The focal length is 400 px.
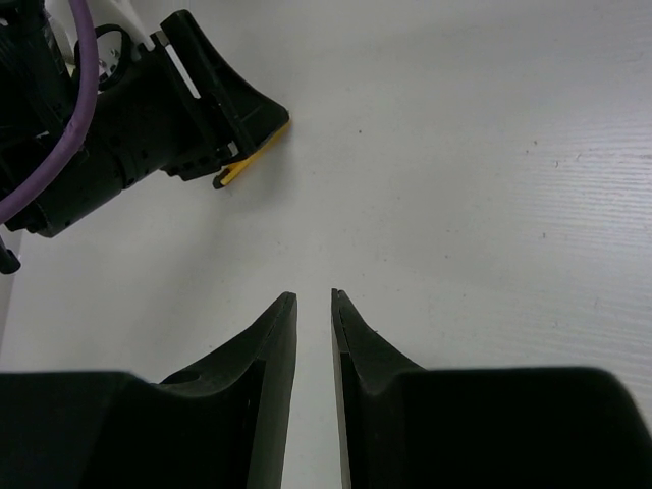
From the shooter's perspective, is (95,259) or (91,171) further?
(95,259)

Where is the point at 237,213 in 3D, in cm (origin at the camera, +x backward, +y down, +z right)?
(-38.0, -3.2, -8.5)

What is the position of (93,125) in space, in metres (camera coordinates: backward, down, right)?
(-0.224, -0.068, -0.132)

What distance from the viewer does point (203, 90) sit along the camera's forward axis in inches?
10.36

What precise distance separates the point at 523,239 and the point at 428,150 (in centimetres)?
9.0

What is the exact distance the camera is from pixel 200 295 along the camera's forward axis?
15.57 inches

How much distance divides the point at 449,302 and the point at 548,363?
0.218 feet

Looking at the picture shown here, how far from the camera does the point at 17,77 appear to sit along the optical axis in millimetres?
172

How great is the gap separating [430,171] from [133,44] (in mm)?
211

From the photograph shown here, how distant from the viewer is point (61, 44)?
0.670 feet

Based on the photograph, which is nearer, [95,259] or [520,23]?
[520,23]

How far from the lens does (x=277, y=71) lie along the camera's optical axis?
37.4 centimetres

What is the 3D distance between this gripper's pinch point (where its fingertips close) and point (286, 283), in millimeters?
194

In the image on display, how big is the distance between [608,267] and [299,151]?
24.1cm

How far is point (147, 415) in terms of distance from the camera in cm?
3.5

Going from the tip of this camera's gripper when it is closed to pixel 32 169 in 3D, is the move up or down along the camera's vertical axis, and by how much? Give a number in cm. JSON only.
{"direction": "up", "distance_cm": 5.8}

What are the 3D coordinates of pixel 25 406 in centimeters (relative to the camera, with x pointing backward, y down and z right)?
(-3.2, 1.3, -2.4)

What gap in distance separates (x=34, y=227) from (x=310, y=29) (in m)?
0.274

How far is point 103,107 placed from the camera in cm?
23.2

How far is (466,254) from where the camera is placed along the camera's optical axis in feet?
0.868

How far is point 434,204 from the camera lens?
0.919 feet

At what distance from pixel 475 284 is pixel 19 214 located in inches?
10.51

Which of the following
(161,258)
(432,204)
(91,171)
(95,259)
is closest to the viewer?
(91,171)

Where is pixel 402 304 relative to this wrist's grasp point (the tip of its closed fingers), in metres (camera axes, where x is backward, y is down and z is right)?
(-0.135, 0.021, 0.058)

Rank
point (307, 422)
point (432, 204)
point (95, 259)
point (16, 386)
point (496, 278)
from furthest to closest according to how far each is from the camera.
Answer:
point (95, 259) → point (307, 422) → point (432, 204) → point (496, 278) → point (16, 386)

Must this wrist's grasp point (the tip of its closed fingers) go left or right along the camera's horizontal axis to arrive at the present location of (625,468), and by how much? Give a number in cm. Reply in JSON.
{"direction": "right", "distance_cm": 2.6}
